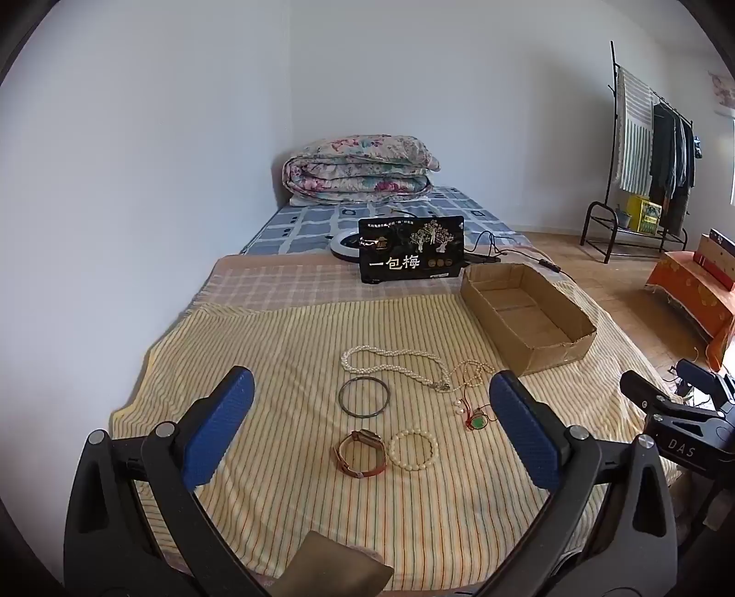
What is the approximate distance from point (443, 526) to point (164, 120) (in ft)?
2.611

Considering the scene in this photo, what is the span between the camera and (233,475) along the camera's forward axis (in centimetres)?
25.2

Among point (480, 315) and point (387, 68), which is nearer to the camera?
point (480, 315)

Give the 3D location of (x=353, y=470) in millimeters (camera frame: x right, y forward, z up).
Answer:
(-18, 265, -197)

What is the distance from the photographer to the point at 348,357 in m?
0.436

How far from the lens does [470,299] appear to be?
52.0cm

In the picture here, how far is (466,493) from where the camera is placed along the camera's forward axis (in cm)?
23.9

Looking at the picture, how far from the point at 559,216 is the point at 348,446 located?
2.360 m

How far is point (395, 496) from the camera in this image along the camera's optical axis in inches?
9.64

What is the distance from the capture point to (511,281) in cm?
58.3

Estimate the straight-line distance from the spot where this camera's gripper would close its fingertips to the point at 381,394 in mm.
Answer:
264

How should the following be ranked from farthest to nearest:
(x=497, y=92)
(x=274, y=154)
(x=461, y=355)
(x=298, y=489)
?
(x=497, y=92) → (x=274, y=154) → (x=461, y=355) → (x=298, y=489)

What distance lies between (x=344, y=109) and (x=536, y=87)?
4.540ft

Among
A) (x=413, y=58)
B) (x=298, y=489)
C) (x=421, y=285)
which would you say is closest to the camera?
(x=298, y=489)

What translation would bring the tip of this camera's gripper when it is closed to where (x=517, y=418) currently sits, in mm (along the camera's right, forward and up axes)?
(50, -51, -9)

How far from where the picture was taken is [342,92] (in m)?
1.420

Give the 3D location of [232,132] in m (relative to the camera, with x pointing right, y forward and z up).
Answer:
(-0.442, 0.732, 0.509)

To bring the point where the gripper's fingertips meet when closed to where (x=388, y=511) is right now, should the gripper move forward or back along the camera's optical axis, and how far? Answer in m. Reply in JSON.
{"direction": "forward", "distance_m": 0.099}

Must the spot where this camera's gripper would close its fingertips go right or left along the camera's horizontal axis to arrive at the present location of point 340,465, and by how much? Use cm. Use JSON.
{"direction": "left", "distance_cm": 3.2}

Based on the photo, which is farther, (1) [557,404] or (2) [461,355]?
(2) [461,355]

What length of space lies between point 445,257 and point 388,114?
135.0 centimetres

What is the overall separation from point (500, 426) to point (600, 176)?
98.86 inches

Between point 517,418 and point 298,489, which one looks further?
point 298,489

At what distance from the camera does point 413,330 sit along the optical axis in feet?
1.593

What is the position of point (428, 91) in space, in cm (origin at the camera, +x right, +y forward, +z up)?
(37.3, 143.3, 124.7)

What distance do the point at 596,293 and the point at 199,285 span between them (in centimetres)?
173.8

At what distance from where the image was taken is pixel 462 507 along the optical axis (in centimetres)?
22.5
